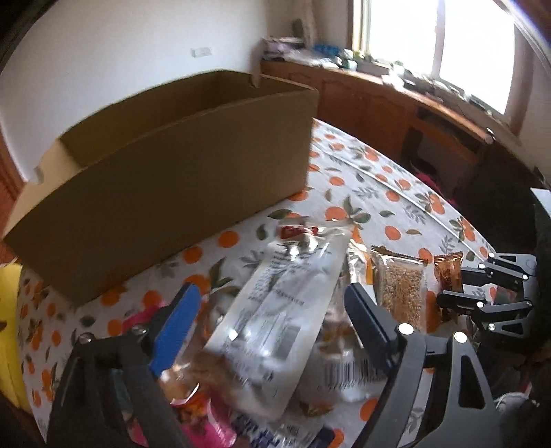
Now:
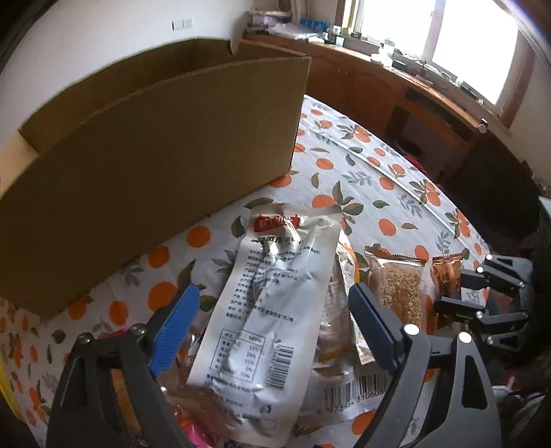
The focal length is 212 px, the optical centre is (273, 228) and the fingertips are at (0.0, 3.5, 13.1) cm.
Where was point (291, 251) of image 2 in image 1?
[308, 252]
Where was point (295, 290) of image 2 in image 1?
[308, 280]
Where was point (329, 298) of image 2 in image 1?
[338, 289]
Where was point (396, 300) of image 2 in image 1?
[397, 290]
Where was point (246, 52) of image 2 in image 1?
[265, 84]
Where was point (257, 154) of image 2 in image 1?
[277, 172]
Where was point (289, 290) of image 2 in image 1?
[303, 279]
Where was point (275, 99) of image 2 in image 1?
[290, 127]
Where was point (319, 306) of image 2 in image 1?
[327, 296]
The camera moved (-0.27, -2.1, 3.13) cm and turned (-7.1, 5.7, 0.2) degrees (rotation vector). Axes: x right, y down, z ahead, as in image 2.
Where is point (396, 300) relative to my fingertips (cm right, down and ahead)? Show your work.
In image 1: (397, 290)
Lens distortion: large, but it mostly cancels out here
Without the rotation = (397, 290) rotated by (7.1, -5.7, -0.2) degrees = (367, 260)
Shift in y = 260 - 300 = -40 px
Pixels from centre = 260 - 228 = 32 px
Depth = (focal length * move down - pixels from centre * move ahead) / shift = (212 * (-2.1) - 32 * 3.13) / (-40) = (-445.2 - 100.16) / (-40) = -545.36 / (-40) = 13.6 cm
Right of the camera ~ 9.4 cm
Down from the camera ~ 5.5 cm
From the fingertips = (right, down, depth) - fingertips = (9.4, 5.5, 13.6) - (0.0, 3.5, 13.1) = (9.4, 2.0, 0.5) cm
Would closing now pinch that exact spot? no
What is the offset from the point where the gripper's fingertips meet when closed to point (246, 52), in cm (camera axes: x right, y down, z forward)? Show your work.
In image 1: (265, 84)
Lens distortion: too large to triangulate
Depth ~ 14.9 cm
Right of the camera ~ -2.7 cm
Down from the camera ~ -16.8 cm
From the fingertips = (right, down, depth) - fingertips = (-2.7, -16.8, 14.9) - (0.0, 3.5, 13.1) = (-2.7, -20.3, 1.8) cm
Would closing now pinch that exact spot? no
